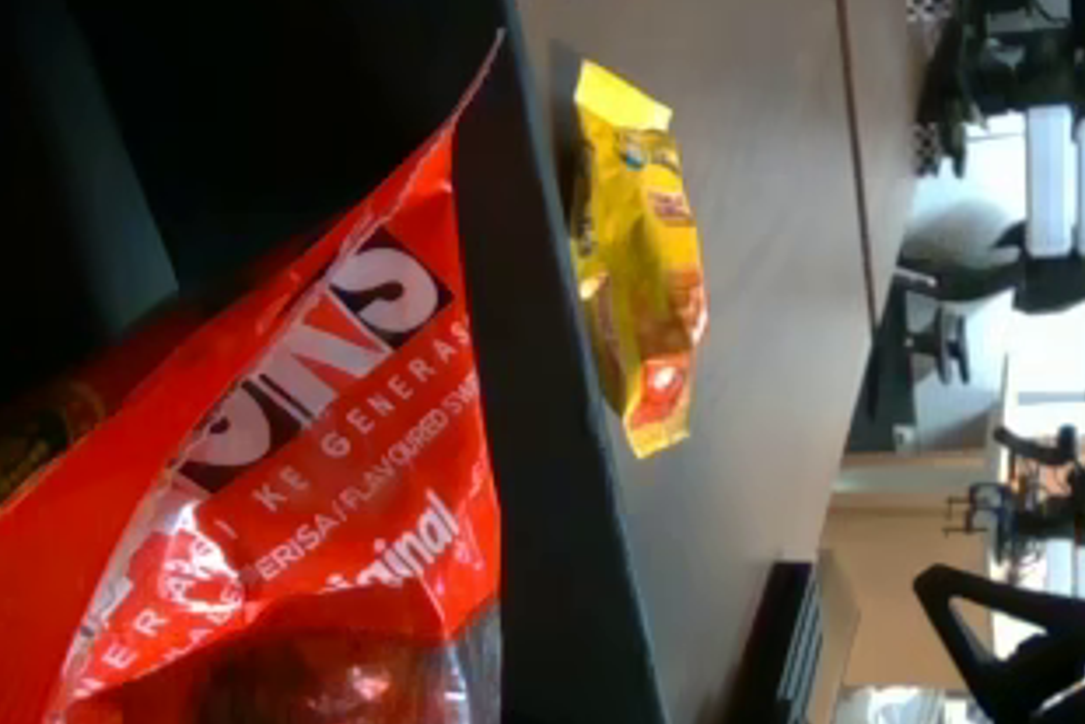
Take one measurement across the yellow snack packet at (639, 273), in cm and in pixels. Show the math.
True size ~ 12.4 cm
Endpoints: (606, 71), (668, 444)
Apparent size = sqrt((668 - 606)**2 + (444 - 71)**2) = 378 px
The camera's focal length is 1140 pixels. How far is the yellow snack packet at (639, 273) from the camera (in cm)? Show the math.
Depth = focal length * true size / apparent size = 1140 * 12.4 / 378 = 37.4 cm
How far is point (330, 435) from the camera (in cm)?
14.2
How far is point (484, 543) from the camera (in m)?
0.155
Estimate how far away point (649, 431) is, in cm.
37.7
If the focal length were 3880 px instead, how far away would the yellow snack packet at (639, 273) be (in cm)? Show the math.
Depth = focal length * true size / apparent size = 3880 * 12.4 / 378 = 127.3 cm
